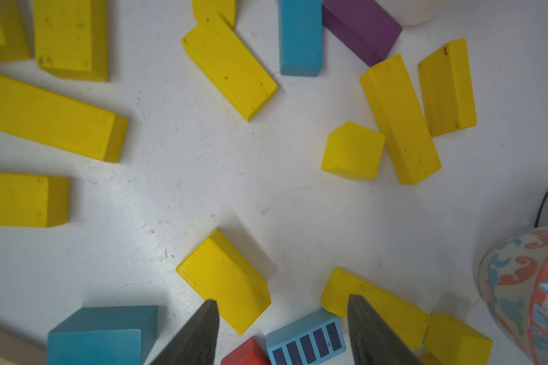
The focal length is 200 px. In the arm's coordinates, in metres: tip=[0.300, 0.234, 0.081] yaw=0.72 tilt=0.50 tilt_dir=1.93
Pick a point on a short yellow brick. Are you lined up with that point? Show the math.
Short yellow brick: pixel (217, 271)
Going straight down, the gripper lands at: (255, 257)
Error right in the image ≈ -0.029 m
Error up in the image ≈ -0.001 m
Image right, in the arm's axes = (cos(yaw), sin(yaw)) = (cos(0.72), sin(0.72)) = (0.752, 0.659)
Image up, in the arm's axes = (-sin(yaw), cos(yaw)) = (-0.659, 0.752)
Move = error right * image right + error up * image up = -0.029 * (0.752, 0.659) + (-0.001) * (-0.659, 0.752) = (-0.021, -0.020) m
Target = tip + move = (0.300, 0.234) + (-0.021, -0.020) = (0.279, 0.214) m
Distance to move = sqrt((-0.021)^2 + (-0.020)^2) = 0.029 m
Lined up (within 0.02 m)? 0.029 >= 0.02, so no
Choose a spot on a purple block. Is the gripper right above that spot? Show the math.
Purple block: pixel (357, 20)
Going straight down, the gripper lands at: (255, 257)
Error right in the image ≈ 0.074 m
Error up in the image ≈ 0.173 m
Image right, in the arm's axes = (cos(yaw), sin(yaw)) = (cos(0.72), sin(0.72)) = (0.752, 0.659)
Image up, in the arm's axes = (-sin(yaw), cos(yaw)) = (-0.659, 0.752)
Move = error right * image right + error up * image up = 0.074 * (0.752, 0.659) + 0.173 * (-0.659, 0.752) = (-0.058, 0.179) m
Target = tip + move = (0.300, 0.234) + (-0.058, 0.179) = (0.242, 0.413) m
Distance to move = sqrt((-0.058)^2 + 0.179^2) = 0.188 m
Lined up (within 0.02 m)? 0.188 >= 0.02, so no
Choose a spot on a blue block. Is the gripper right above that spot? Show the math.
Blue block: pixel (105, 336)
Going straight down, the gripper lands at: (255, 257)
Error right in the image ≈ -0.096 m
Error up in the image ≈ -0.034 m
Image right, in the arm's axes = (cos(yaw), sin(yaw)) = (cos(0.72), sin(0.72)) = (0.752, 0.659)
Image up, in the arm's axes = (-sin(yaw), cos(yaw)) = (-0.659, 0.752)
Move = error right * image right + error up * image up = -0.096 * (0.752, 0.659) + (-0.034) * (-0.659, 0.752) = (-0.050, -0.089) m
Target = tip + move = (0.300, 0.234) + (-0.050, -0.089) = (0.250, 0.145) m
Distance to move = sqrt((-0.050)^2 + (-0.089)^2) = 0.102 m
Lined up (within 0.02 m)? 0.102 >= 0.02, so no
